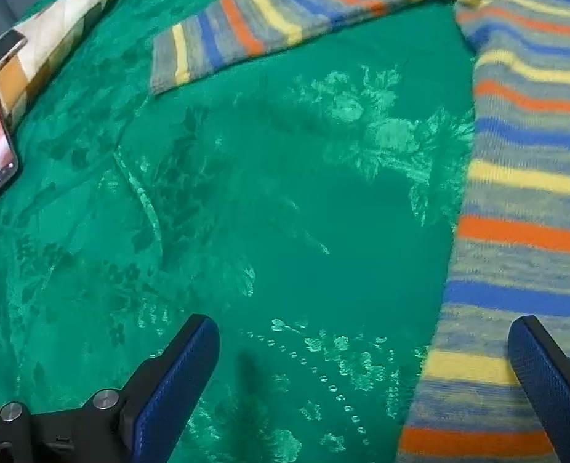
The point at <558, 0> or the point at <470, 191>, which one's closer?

point at <470, 191>

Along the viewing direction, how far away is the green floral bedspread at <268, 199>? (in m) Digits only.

0.178

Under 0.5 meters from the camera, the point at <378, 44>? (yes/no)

yes

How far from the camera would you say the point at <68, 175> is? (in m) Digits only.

0.250

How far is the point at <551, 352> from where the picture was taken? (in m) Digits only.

0.078

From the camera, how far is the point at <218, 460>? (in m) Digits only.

0.130

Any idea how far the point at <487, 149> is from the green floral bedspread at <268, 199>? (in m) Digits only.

0.104

